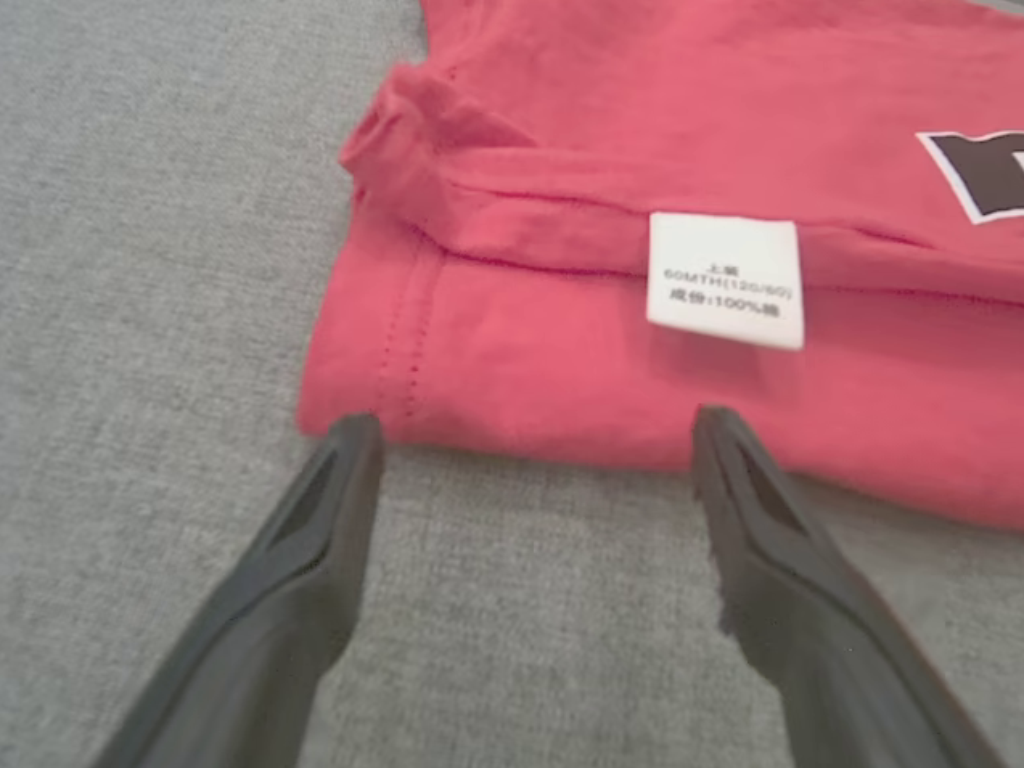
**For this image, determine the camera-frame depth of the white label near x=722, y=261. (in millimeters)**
Looks like 136 mm.

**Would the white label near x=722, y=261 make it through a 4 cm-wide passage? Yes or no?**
Yes.

